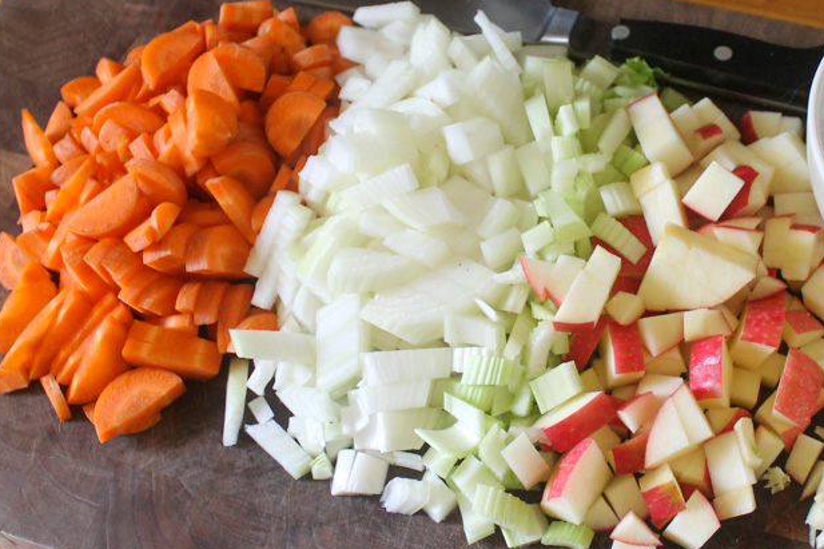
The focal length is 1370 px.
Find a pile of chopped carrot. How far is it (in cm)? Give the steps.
Pixel: (155, 210)
Edges: (50, 402), (274, 12)
Apparent span = √((274 - 50)² + (402 - 12)²) = 450 px
Actual span ≈ 17.4 cm
Distance from the camera = focal length · actual span / apparent span = 1370 · 17.4 / 450 = 53.0 cm
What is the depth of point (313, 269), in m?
0.518
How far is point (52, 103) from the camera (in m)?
0.597
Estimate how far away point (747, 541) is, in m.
0.481
